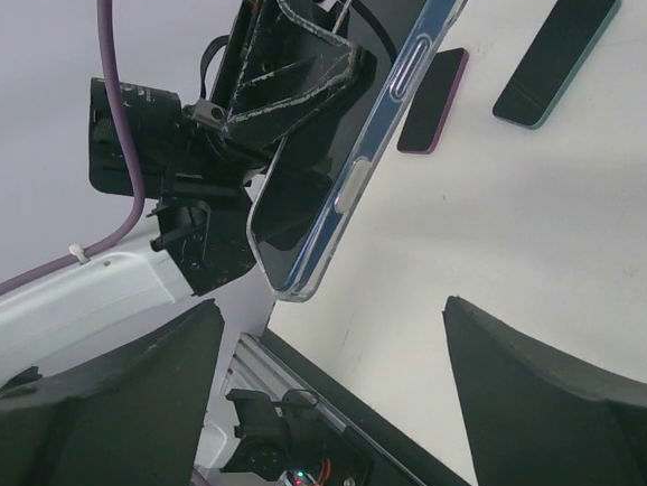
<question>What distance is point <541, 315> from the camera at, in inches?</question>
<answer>15.3 inches</answer>
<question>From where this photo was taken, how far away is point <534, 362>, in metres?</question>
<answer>0.087 metres</answer>
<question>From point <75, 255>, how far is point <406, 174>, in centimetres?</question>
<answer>41.5 centimetres</answer>
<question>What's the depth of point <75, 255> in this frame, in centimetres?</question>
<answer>32.1 centimetres</answer>
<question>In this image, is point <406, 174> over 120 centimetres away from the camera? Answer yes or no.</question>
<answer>no</answer>
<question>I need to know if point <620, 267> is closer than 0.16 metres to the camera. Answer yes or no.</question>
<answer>no</answer>
